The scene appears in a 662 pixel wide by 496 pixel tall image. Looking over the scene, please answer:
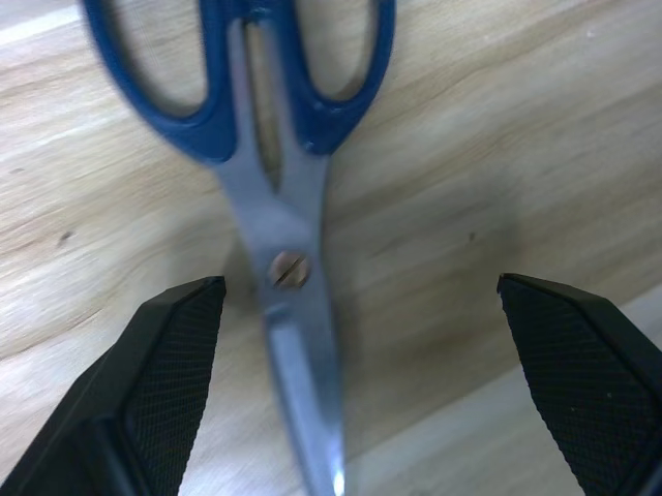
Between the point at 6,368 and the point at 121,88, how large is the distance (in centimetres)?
7.6

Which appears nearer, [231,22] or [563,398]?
[563,398]

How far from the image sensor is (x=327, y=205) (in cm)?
11.0

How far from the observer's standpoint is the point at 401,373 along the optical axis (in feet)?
0.381

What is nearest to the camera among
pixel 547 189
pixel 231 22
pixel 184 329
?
pixel 184 329

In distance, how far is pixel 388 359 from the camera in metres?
0.115

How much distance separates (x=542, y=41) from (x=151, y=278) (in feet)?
0.428

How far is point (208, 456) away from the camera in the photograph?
109 millimetres

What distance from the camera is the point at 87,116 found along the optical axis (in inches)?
4.08

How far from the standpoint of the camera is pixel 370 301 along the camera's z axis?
113mm

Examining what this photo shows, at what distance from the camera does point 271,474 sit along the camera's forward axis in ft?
0.365

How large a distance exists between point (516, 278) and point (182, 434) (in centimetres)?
7.9

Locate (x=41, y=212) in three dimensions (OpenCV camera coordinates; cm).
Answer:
(-7.5, -1.0, 10.4)

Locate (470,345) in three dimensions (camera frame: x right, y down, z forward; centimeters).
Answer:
(4.0, 2.7, 11.8)

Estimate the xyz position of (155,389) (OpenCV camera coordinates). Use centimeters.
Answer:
(-2.8, 2.2, 6.4)

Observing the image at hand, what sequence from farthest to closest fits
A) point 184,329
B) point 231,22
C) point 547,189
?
1. point 547,189
2. point 231,22
3. point 184,329

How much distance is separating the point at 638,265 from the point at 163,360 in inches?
5.41

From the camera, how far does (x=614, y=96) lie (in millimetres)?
123

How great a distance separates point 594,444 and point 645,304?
0.263 ft

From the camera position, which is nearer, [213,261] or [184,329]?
[184,329]

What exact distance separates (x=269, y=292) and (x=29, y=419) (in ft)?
0.228

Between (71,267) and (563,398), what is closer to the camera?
(563,398)

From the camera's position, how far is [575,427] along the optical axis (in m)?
0.074
